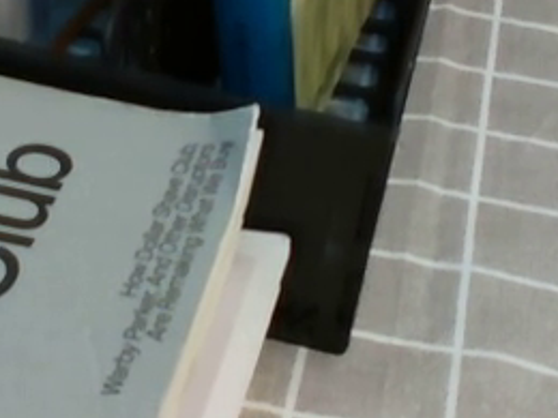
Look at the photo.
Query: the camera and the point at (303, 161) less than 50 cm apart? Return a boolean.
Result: true
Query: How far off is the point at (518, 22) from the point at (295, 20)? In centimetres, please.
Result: 17.2 cm
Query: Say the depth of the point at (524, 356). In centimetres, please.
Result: 42.3 cm
